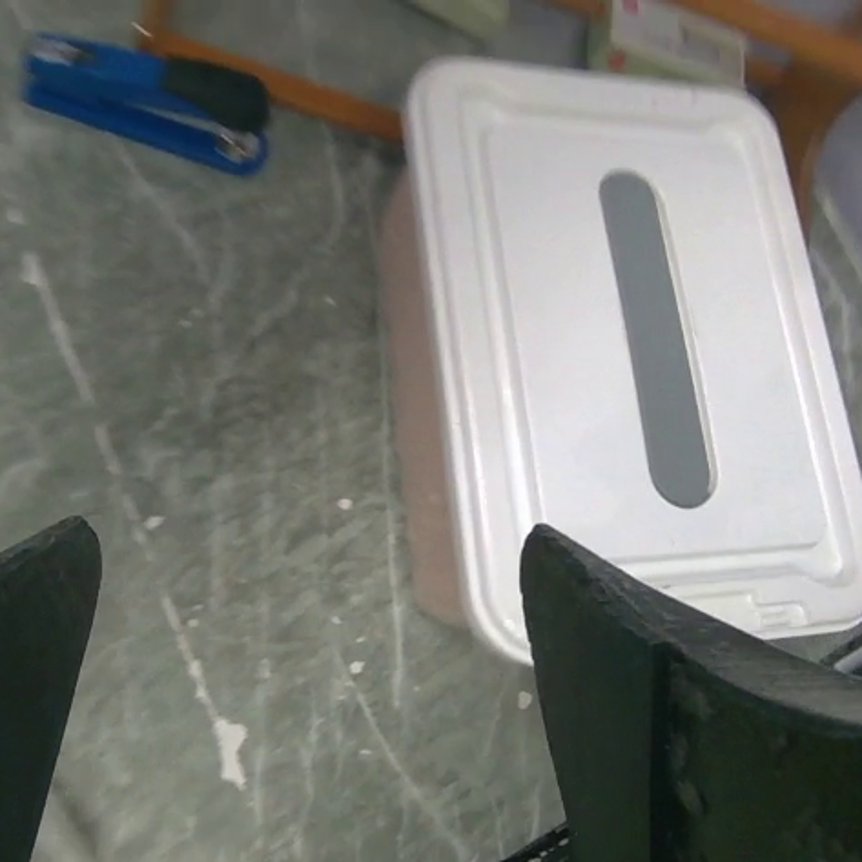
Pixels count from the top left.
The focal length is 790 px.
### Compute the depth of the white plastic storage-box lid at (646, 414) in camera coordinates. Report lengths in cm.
That's 35.8 cm.

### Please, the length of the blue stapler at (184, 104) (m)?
around 0.141 m

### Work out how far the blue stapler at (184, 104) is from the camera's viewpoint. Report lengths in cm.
45.8 cm, roughly.

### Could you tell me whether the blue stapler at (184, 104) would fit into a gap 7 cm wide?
Yes

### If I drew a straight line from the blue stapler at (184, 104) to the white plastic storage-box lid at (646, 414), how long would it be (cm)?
Roughly 31.1 cm.

